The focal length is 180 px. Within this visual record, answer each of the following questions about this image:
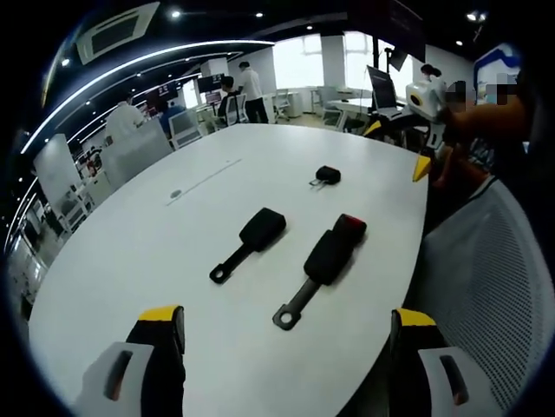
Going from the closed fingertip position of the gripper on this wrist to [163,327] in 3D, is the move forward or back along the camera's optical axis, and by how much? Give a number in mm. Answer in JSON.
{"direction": "back", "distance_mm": 50}

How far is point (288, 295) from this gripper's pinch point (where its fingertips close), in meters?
0.127

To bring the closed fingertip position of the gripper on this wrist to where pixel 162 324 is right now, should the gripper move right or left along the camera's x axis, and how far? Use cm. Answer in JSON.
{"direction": "left", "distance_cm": 6.6}

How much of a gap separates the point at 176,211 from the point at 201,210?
0.079 m

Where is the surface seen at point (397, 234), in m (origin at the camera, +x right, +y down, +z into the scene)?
(0.205, 0.025, 0.289)

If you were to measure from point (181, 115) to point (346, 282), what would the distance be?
2.540m

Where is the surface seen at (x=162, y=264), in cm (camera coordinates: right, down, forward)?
(-23.3, 8.4, 28.8)

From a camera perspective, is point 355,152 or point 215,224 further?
point 355,152

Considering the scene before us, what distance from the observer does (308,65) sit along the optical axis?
3274mm

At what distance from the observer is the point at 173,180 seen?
0.542 metres

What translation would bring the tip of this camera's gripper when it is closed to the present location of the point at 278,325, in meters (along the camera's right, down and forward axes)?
(-0.011, 0.072, 0.087)

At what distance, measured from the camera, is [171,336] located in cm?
6.2

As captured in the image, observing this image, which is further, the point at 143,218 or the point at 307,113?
the point at 307,113

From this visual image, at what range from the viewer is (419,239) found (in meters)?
0.272

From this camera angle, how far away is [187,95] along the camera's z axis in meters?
3.248

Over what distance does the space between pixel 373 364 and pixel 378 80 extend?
109.9 cm

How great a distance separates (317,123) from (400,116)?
343.0 cm

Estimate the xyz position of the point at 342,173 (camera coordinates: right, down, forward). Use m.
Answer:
(0.152, -0.122, 0.452)

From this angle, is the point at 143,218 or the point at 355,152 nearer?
the point at 143,218

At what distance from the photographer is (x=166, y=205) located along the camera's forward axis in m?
0.431

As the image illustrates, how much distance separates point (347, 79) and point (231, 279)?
15.038 feet

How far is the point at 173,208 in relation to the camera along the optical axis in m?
0.413

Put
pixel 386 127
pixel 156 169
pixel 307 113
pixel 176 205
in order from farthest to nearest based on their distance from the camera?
pixel 307 113 > pixel 156 169 > pixel 176 205 > pixel 386 127

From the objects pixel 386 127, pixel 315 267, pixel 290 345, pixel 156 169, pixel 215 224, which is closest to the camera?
pixel 290 345

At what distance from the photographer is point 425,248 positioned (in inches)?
10.22

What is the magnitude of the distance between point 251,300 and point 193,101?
4.871m

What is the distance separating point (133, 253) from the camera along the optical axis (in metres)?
0.312
